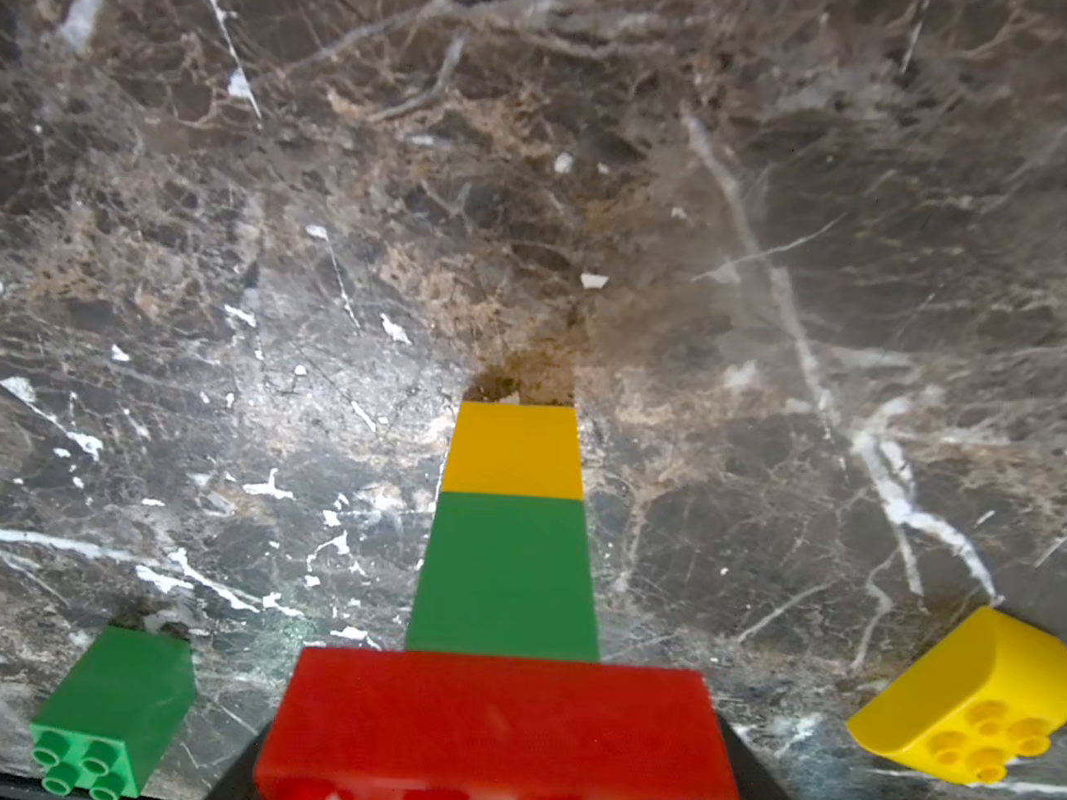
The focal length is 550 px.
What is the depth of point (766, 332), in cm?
14.0
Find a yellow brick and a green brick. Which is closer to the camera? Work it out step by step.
Yellow brick: at (516, 444), depth ~ 13.8 cm
Green brick: at (505, 599), depth ~ 10.0 cm
Depths: 10.0 < 13.8
Closer: green brick
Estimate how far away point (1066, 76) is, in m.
0.11
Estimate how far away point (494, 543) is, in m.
0.11
